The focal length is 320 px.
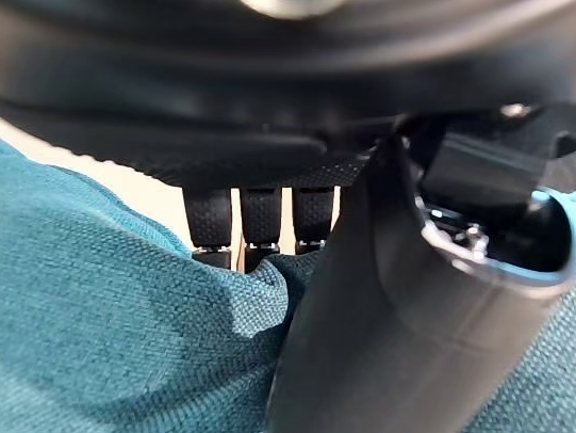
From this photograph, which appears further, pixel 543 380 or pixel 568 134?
pixel 543 380

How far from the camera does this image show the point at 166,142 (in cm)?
6.5

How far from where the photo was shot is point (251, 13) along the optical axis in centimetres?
4.4

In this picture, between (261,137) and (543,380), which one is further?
(543,380)

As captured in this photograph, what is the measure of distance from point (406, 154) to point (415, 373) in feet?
0.144

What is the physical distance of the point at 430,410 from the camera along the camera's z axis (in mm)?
67

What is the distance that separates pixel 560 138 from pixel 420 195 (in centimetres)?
3.0

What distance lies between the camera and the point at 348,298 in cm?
7.2

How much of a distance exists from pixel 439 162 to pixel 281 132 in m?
0.031

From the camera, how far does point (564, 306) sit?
9.5 cm

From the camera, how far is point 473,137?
0.061 m

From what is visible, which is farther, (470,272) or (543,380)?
(543,380)

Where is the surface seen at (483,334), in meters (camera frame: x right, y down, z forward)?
(0.034, 0.021, 0.056)

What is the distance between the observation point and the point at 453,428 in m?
0.071

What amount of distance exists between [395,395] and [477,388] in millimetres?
16

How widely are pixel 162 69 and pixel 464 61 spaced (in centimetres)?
4.7

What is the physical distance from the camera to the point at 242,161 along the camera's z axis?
7.8cm

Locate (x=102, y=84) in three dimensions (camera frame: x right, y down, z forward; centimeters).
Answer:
(-3.0, -2.1, 5.3)

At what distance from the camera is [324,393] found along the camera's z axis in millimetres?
78

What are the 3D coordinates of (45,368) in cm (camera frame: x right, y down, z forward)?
(-6.8, 4.3, 9.1)

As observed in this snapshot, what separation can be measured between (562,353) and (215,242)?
0.120 meters
